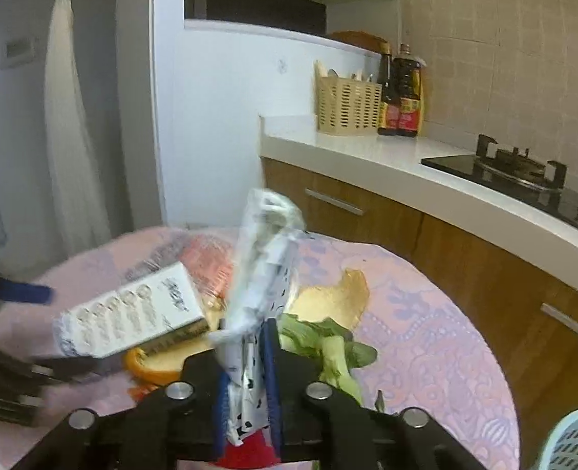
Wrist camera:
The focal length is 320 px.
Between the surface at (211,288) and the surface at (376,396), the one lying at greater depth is the surface at (211,288).
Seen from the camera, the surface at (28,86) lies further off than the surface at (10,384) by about 43.0 in.
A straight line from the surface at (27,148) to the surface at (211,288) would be 74.5 in long.
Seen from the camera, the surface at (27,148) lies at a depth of 52.9 in.
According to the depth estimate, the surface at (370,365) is 10.2 in from the camera.
